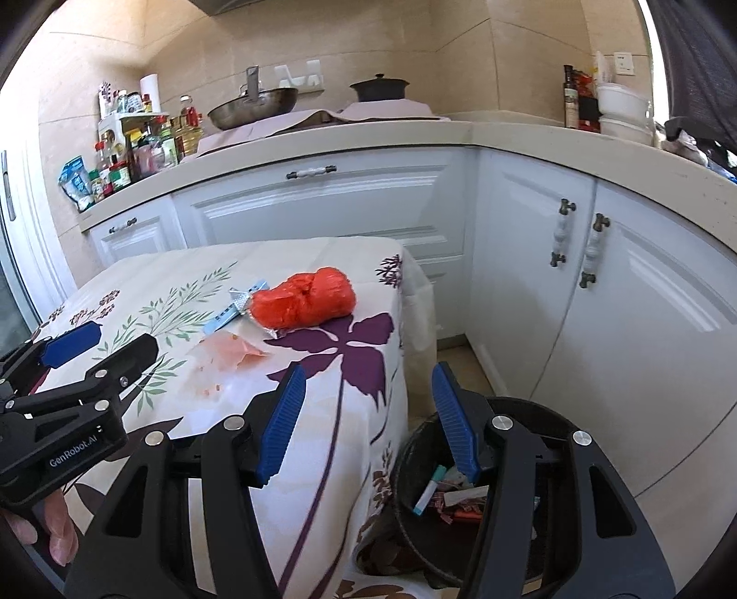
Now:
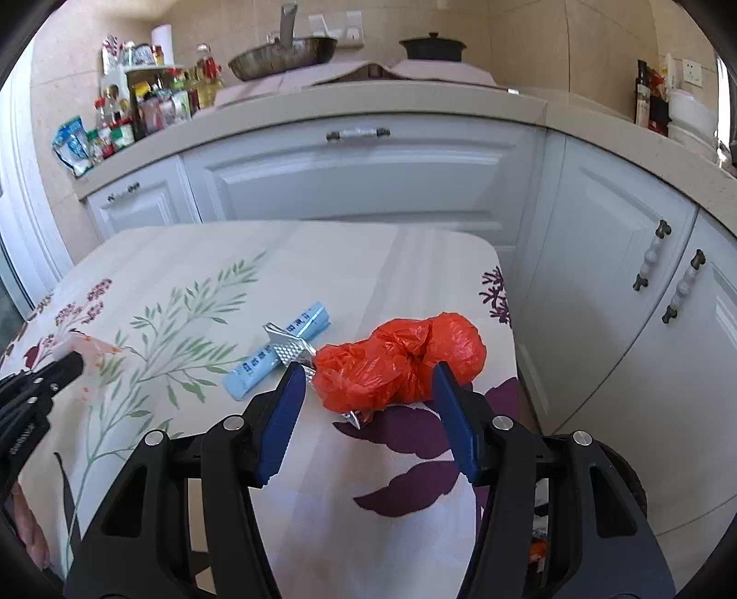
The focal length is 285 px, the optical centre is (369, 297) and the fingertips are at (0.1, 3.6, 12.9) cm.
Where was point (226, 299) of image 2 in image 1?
[208, 290]
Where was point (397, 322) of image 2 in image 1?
[297, 275]
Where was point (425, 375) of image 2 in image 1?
[312, 301]
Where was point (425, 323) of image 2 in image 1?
[312, 273]
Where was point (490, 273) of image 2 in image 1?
[389, 258]
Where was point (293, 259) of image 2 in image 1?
[255, 264]
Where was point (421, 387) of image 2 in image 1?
[310, 309]
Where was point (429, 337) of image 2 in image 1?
[313, 279]
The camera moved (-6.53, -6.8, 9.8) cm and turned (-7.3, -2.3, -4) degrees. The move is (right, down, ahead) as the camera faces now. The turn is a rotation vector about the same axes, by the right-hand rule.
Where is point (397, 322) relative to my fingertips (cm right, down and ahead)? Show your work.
In image 1: (297, 275)
Lens distortion: small
Without the rotation = (297, 275) rotated by (7.3, 2.3, 4) degrees = (311, 234)
Disparity in y = 234 - 322 = -88 px
Pixels from centre = 234 - 297 = -63 px
Depth = (focal length * move down - pixels from centre * move ahead) / disparity = (285 * (-6.8) - (-63) * 9.8) / (-88) = (-1938 - (-617.4)) / (-88) = -1320.6 / (-88) = 15.0 cm
Right of the camera = (x - centre x) * depth / focal length = (397 - 369) * 15.0 / 285 = 1.5 cm
Down from the camera = (y - centre y) * depth / focal length = (322 - 297) * 15.0 / 285 = 1.3 cm
Offset = (right, down, depth) - fingertips = (1.5, 1.3, 15.0) - (0.1, 3.6, 12.9) = (1.4, -2.3, 2.1) cm
Between the fingers? no
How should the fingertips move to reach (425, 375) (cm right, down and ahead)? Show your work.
In image 1: (312, 301)
Lens distortion: small
Without the rotation = (312, 301) rotated by (7.3, 2.3, 4) degrees = (325, 261)
Disparity in y = 261 - 375 = -114 px
Pixels from centre = 261 - 297 = -36 px
Depth = (focal length * move down - pixels from centre * move ahead) / disparity = (285 * (-6.8) - (-36) * 9.8) / (-114) = (-1938 - (-352.8)) / (-114) = -1585.2 / (-114) = 13.9 cm
Right of the camera ≈ 2.9 cm
Down from the camera ≈ 4.0 cm
Offset = (right, down, depth) - fingertips = (2.9, 4.0, 13.9) - (0.1, 3.6, 12.9) = (2.8, 0.4, 1.0) cm
Between the fingers? maybe
